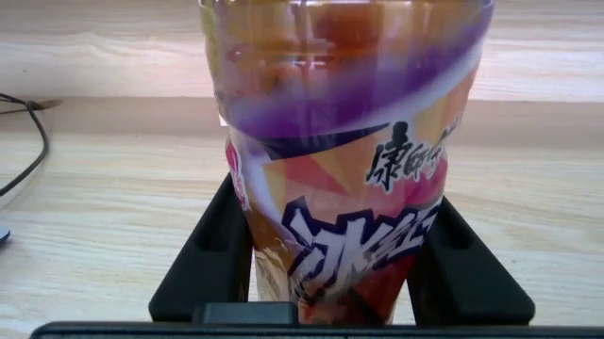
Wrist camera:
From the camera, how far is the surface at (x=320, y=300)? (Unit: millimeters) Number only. 83
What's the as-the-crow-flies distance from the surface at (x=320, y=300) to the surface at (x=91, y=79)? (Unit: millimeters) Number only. 570
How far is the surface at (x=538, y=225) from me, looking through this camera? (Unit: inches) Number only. 9.3
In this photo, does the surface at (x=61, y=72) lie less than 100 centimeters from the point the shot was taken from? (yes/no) yes
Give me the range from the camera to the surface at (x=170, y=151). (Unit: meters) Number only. 0.348
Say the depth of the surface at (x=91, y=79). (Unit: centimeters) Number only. 50.1
